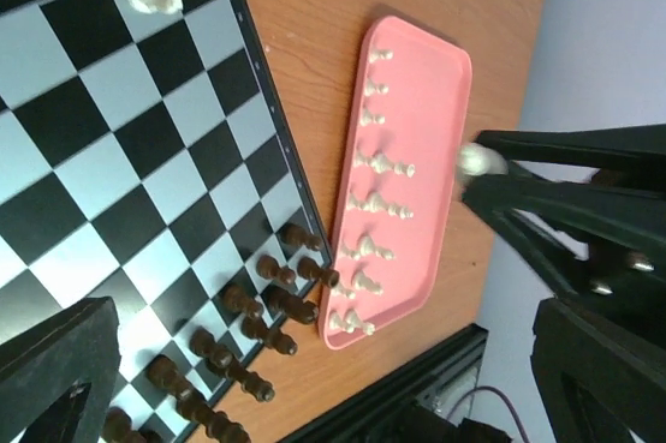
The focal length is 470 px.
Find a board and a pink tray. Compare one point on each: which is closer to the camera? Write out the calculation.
Board: pixel (123, 166), depth ≈ 23.4 cm
Pink tray: pixel (427, 76), depth ≈ 49.4 cm
Depths: 23.4 < 49.4
Closer: board
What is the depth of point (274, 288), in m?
0.342
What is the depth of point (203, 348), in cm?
28.8
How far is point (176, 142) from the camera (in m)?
0.256
